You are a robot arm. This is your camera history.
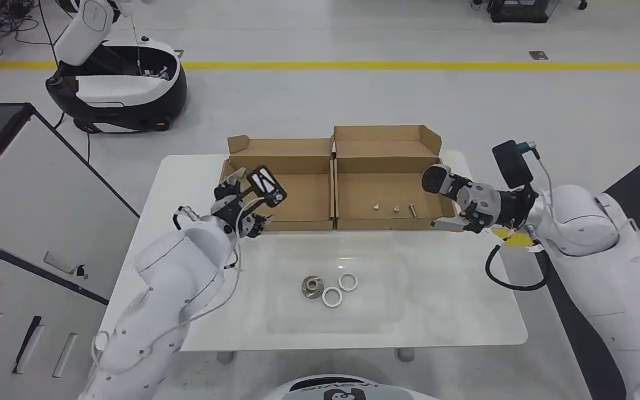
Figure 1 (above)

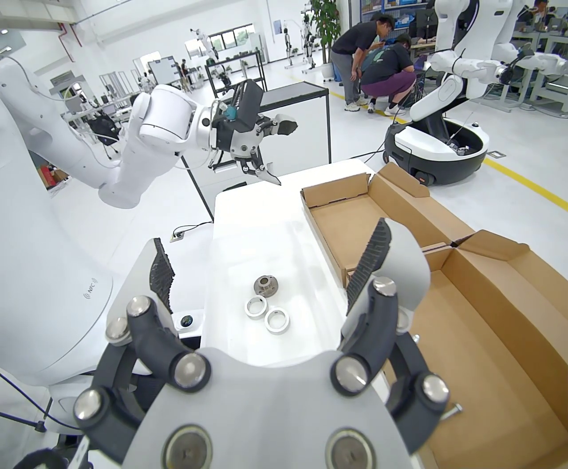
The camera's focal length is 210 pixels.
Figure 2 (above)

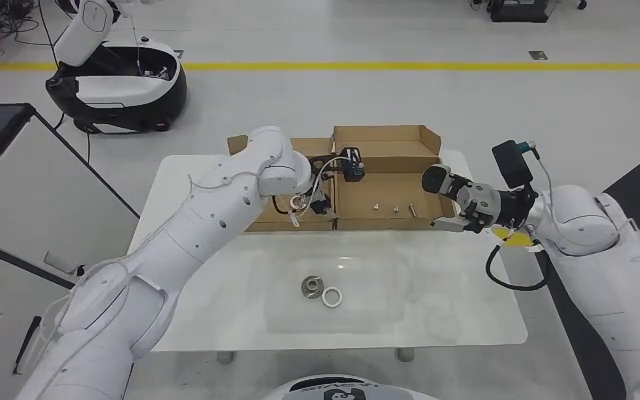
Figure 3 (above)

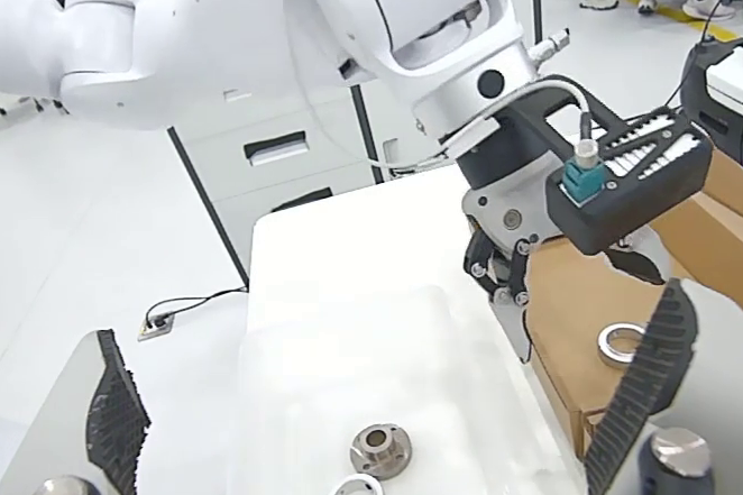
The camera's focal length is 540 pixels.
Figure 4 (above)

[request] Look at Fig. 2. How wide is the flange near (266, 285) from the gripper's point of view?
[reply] Close to 53 mm.
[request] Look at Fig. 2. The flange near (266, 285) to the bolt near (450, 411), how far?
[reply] Straight line: 354 mm.
